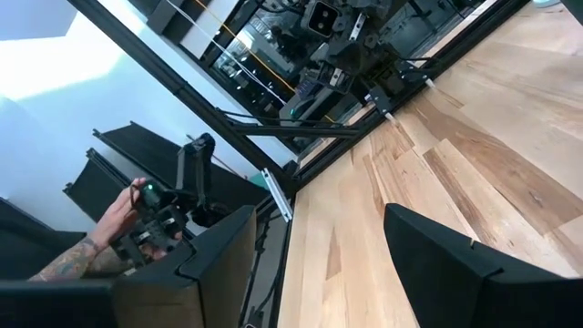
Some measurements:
If you measured straight from the point at 127,110 to the point at 337,179 with a ruler, what would you get? [metres]
=> 3.13
From the camera, how far is the point at 127,110? [metres]
=> 3.09
what is distance of the point at 213,23 to the camera
[metres]
=> 3.28
which is nearer, the point at 260,36 or the point at 91,184
=> point at 91,184
Give the depth of the point at 131,106 relative to the camera. [metres]
=> 3.11
What is the Euclidean distance between the point at 132,18 and the point at 131,106? [metres]
=> 0.97
